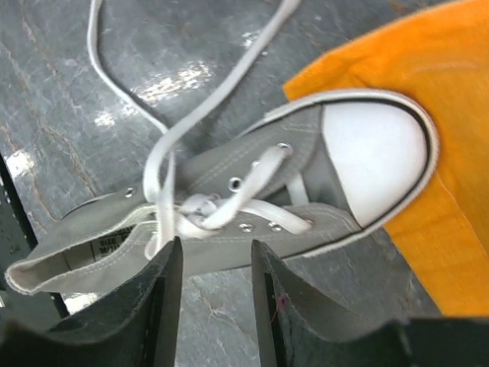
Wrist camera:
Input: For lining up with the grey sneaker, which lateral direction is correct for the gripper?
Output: right
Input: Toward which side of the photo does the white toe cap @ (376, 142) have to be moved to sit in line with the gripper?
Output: left
